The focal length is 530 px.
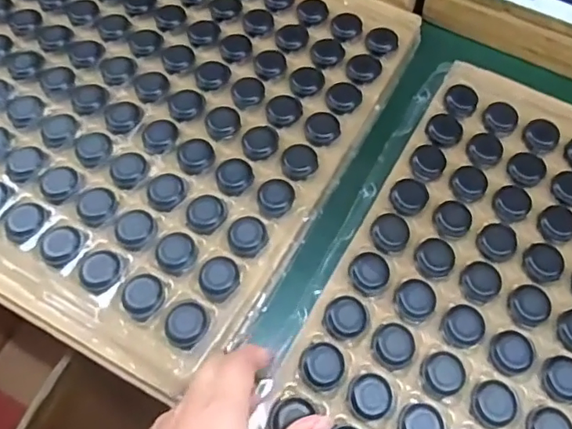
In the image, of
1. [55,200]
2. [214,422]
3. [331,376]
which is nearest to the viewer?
[214,422]

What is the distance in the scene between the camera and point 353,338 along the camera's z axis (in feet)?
1.244

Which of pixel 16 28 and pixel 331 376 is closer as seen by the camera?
pixel 331 376

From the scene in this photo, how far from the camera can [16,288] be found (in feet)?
1.334

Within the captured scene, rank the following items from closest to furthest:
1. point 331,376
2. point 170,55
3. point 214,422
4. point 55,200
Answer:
point 214,422 < point 331,376 < point 55,200 < point 170,55

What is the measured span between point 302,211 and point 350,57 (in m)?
0.155

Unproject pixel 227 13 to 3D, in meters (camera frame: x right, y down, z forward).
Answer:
(-0.055, -0.193, 0.497)

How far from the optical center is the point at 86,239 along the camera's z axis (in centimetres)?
41.1

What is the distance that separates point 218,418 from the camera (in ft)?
1.027

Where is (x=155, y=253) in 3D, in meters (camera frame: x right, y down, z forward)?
(-0.093, 0.026, 0.402)

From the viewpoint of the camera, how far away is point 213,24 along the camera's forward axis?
0.491 meters

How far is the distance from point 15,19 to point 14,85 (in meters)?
0.079

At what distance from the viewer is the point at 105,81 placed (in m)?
0.471

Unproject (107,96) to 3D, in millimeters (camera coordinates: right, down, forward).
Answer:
(-151, -103, 464)

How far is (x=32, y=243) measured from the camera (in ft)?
1.344

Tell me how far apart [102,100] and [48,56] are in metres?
0.076

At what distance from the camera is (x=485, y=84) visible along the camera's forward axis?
1.495 feet

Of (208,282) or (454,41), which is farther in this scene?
(454,41)

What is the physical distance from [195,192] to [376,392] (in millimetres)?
197

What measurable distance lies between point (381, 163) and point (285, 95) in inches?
4.03

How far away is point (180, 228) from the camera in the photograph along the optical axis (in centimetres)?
40.9

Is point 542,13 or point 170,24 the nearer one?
point 542,13

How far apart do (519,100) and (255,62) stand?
0.787 ft
